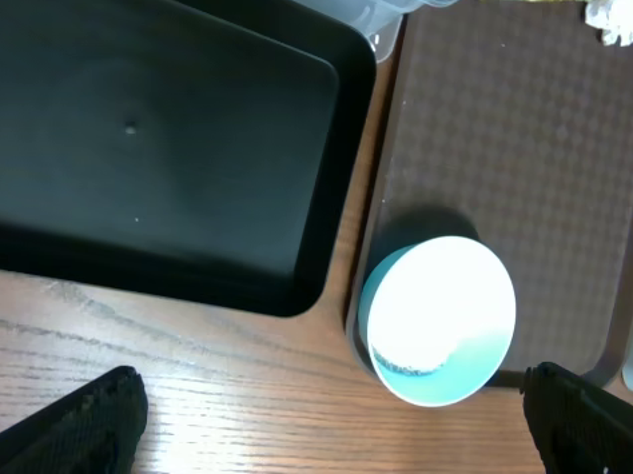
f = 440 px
How far should the end effector advance along its axis to be level with the black tray at (134, 122)? Reply in plain English. The black tray at (134, 122) is 0.197 m ahead.
In this wrist-cam shot, is the black tray at (134, 122) on the left or the right side of the fingers? Reply in plain English. The black tray at (134, 122)? left.
If you want to line up with the white tissue at (620, 12), is it a left or a right move? Reply in plain English. Pretty sure it's right.
Forward gap along the approach axis between gripper tips and the white tissue at (620, 12)? Reply in plain English. Around 0.331 m forward.
